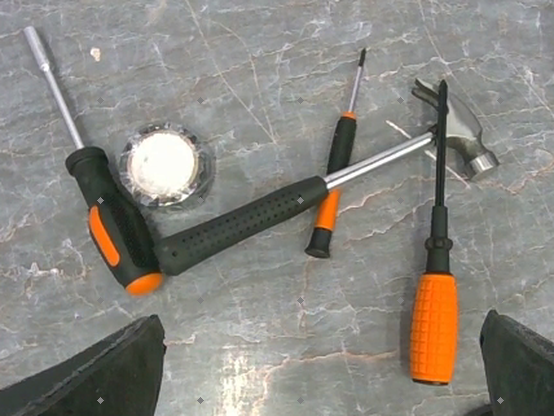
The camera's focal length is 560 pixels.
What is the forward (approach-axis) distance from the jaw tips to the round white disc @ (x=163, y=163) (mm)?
182
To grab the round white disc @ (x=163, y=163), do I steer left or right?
left
